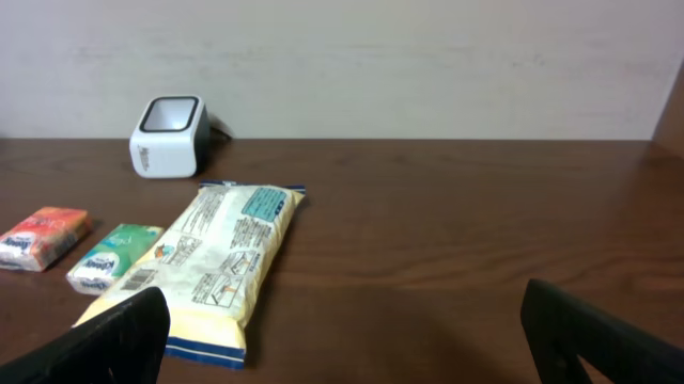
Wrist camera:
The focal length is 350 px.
Input: whats the distance to the red-orange packet from the gripper fingers
[centimeters]
Output: approximately 37.2cm
Input: Sideways, where's the white barcode scanner compared to the fingertips? [centimeters]
Output: left: 23.1cm
Input: Robot, is the long white snack bag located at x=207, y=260 under 11cm from your finger tips? Reply YES or NO.
Output: NO
Input: Tell me the along-axis distance from the gripper's tips to the white barcode scanner. [centimeters]
Output: approximately 37.8cm
